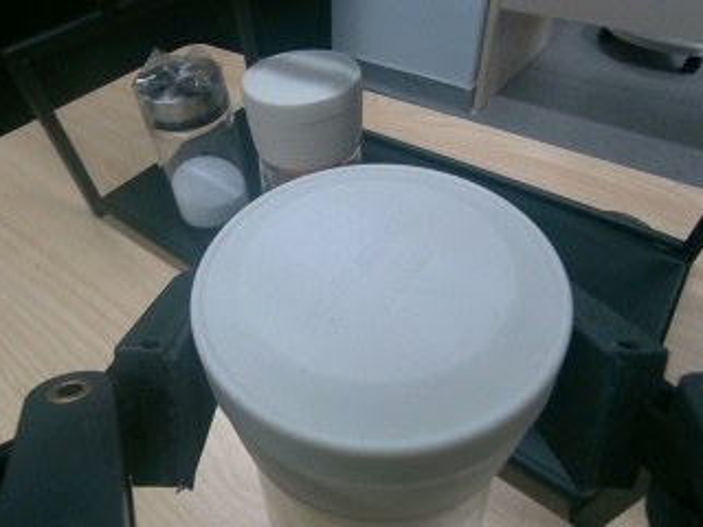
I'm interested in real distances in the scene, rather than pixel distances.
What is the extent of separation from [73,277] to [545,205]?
35.8 cm

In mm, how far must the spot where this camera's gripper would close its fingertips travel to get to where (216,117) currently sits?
235

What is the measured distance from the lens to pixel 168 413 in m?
0.069

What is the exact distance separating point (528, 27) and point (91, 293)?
2.025m

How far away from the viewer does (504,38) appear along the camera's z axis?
1.749 m

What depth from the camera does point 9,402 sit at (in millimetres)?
275

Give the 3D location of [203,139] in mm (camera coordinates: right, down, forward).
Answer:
(-97, -81, 307)

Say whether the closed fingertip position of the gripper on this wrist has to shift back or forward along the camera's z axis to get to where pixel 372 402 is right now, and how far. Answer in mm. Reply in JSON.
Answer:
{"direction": "back", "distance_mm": 59}

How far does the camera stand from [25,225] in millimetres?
387

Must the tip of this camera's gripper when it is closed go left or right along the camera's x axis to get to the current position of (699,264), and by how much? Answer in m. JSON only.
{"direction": "right", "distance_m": 0.237}

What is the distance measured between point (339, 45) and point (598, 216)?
1901 millimetres

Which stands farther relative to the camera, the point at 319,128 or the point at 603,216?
the point at 603,216

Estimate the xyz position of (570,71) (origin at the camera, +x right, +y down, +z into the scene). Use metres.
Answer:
(0.891, -0.787, 2.004)

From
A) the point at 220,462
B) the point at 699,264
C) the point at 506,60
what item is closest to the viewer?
the point at 220,462

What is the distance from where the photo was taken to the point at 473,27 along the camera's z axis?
65.47 inches

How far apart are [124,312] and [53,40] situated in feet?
0.619

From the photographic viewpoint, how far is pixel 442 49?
5.833ft

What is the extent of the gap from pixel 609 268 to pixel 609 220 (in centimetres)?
4.5

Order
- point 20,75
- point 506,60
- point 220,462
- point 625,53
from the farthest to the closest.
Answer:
point 625,53
point 506,60
point 20,75
point 220,462

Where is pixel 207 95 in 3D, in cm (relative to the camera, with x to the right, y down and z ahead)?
(-9.0, -10.5, 29.2)

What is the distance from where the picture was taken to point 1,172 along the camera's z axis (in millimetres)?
441

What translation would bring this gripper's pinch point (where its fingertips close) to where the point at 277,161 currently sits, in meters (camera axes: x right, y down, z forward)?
(-0.038, -0.057, 0.120)

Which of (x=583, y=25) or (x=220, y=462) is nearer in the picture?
(x=220, y=462)

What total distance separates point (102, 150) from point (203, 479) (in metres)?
0.361

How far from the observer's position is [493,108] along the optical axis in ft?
5.981

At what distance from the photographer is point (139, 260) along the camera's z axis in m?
0.356

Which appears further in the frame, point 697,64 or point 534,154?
point 697,64
